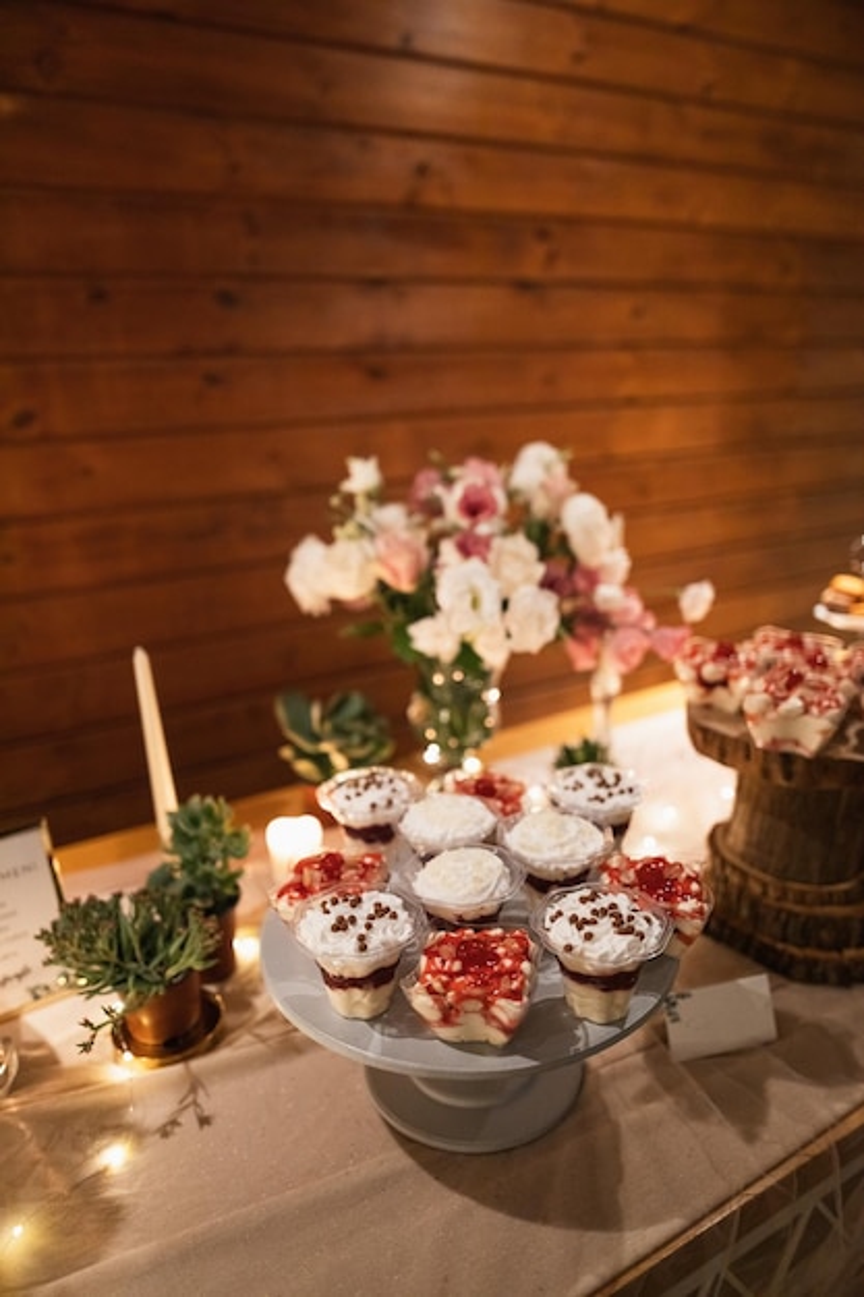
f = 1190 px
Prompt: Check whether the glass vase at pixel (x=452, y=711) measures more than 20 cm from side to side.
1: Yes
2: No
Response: 2

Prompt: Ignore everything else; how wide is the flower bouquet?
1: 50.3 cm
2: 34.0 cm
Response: 2

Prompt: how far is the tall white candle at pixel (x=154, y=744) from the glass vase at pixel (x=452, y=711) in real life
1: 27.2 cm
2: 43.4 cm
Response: 1

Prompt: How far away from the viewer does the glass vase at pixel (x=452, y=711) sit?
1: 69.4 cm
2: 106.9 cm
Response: 2

